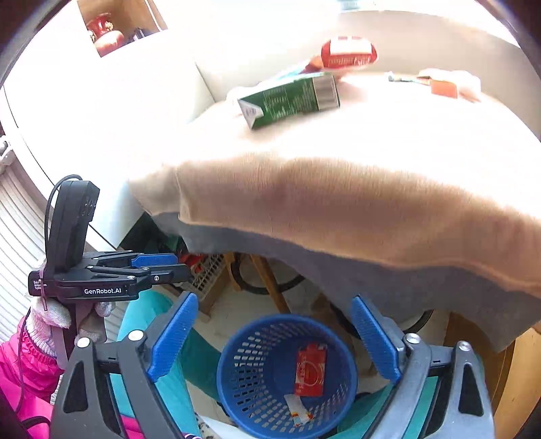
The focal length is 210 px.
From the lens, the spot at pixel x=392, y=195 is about 12.7 cm away.
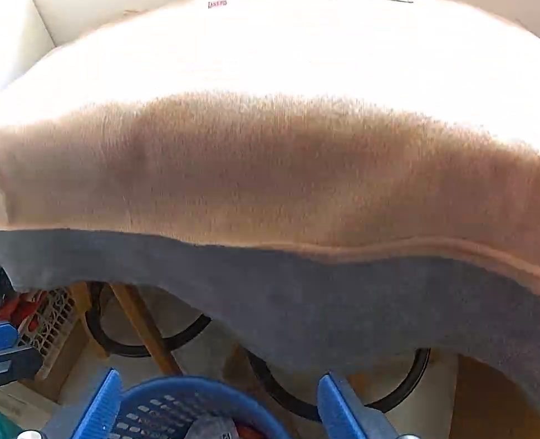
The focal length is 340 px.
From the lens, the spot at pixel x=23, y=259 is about 36.4 cm away.
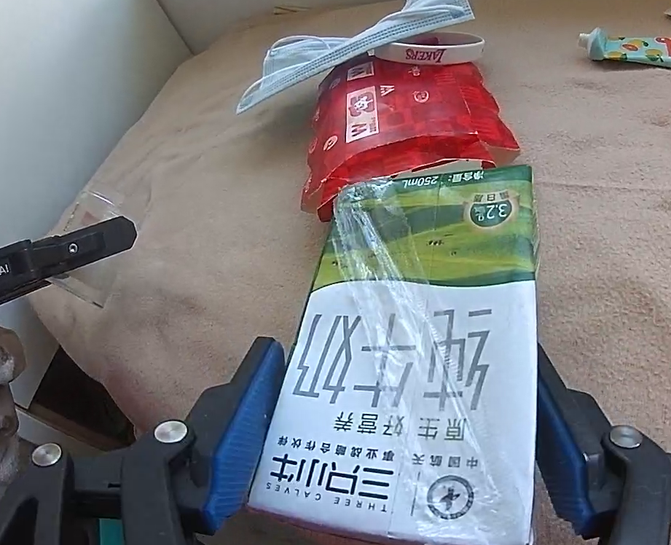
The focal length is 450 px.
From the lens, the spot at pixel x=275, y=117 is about 35.5 cm away.
